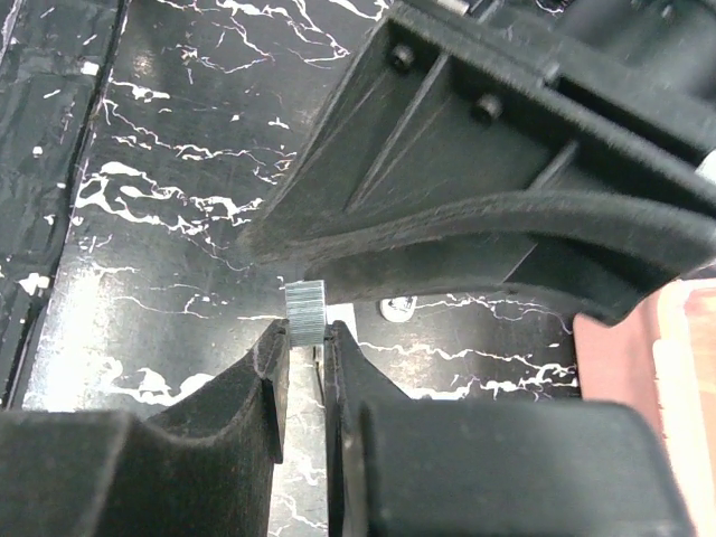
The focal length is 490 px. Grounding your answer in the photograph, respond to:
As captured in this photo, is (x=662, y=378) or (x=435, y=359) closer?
(x=662, y=378)

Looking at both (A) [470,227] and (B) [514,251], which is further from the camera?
(B) [514,251]

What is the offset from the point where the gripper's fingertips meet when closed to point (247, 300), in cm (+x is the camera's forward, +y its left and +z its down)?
(21.7, 6.8, 0.5)

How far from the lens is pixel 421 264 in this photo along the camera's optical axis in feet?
0.611

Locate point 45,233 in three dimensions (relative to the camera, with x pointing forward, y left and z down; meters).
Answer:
(0.329, 0.221, -0.025)

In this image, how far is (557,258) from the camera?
176 mm

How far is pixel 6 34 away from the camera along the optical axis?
1.103 feet

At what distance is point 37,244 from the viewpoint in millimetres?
326

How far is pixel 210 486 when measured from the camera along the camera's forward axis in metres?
0.053

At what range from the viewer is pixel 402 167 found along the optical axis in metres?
0.135

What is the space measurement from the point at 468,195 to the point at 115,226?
296 mm

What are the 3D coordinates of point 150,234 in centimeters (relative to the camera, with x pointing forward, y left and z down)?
(34.9, 15.3, -2.5)

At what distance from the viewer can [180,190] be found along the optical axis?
361 millimetres

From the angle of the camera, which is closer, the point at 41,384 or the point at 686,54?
the point at 686,54

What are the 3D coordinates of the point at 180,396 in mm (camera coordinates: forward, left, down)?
(340, 128, 92)

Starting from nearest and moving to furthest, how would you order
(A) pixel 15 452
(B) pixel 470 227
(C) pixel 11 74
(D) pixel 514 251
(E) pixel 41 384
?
1. (A) pixel 15 452
2. (B) pixel 470 227
3. (D) pixel 514 251
4. (E) pixel 41 384
5. (C) pixel 11 74

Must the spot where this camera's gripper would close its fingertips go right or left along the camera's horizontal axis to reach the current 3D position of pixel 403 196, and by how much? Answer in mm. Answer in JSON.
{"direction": "right", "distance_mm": 28}

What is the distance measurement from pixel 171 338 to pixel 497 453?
346mm

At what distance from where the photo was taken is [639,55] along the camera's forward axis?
0.133 meters

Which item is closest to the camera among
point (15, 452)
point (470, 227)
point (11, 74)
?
point (15, 452)

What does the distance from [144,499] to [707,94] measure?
6.46 inches

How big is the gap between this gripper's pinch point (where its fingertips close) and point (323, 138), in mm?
58

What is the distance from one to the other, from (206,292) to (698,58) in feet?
1.019

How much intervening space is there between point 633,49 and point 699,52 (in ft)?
0.058

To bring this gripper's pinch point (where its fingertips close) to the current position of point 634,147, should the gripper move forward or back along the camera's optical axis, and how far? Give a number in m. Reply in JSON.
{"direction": "back", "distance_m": 0.041}

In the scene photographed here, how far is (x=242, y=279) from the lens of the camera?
36.6cm

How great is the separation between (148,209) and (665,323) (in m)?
0.377
